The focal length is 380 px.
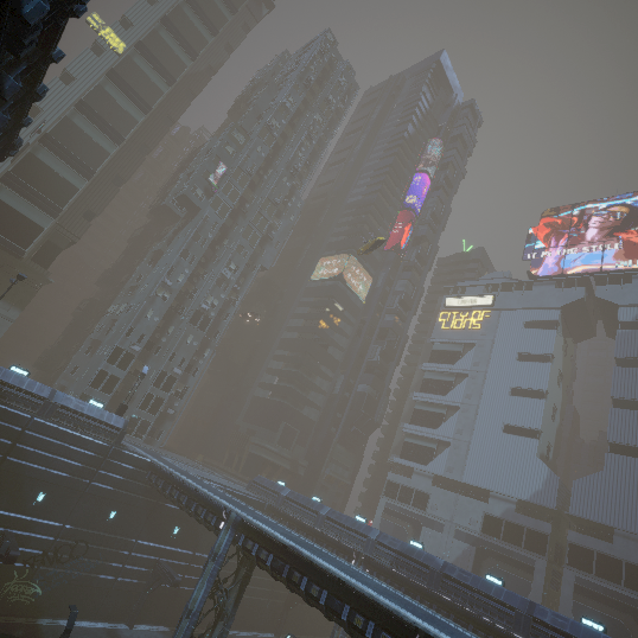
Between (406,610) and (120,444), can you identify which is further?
(120,444)

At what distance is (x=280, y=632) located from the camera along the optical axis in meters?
41.2

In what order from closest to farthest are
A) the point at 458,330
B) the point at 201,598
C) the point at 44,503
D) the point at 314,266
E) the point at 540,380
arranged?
the point at 201,598 → the point at 44,503 → the point at 540,380 → the point at 458,330 → the point at 314,266

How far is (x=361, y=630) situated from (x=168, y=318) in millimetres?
42140

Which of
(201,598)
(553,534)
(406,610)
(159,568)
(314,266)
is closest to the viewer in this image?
(406,610)

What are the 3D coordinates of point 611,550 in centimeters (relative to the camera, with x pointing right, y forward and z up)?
(3243, 4100, -2571)

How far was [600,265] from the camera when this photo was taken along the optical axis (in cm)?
5964

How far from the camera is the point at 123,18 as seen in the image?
50.6 metres

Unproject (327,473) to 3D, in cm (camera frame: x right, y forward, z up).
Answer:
(156, 6346, -2606)

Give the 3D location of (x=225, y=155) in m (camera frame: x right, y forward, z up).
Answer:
(-13.51, 55.98, 23.74)

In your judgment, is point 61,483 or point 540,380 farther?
point 540,380

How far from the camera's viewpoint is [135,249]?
61.4 meters

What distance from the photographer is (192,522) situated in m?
35.2

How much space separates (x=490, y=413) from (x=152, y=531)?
47817 mm

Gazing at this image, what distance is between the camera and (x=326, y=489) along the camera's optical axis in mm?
64547

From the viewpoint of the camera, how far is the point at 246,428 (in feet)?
209

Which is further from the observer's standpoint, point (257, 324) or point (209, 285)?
point (257, 324)

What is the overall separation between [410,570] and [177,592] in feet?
69.2

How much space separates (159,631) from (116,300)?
39.1 metres

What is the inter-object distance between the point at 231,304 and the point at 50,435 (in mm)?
31327

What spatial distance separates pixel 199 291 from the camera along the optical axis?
52188mm

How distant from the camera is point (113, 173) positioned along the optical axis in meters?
49.1

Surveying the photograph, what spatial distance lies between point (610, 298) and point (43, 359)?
273 ft
